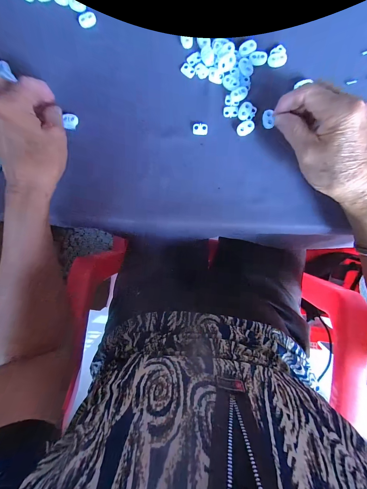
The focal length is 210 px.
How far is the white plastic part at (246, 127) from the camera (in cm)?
26.7
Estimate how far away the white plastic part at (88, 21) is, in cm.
27.7
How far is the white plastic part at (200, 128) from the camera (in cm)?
27.3
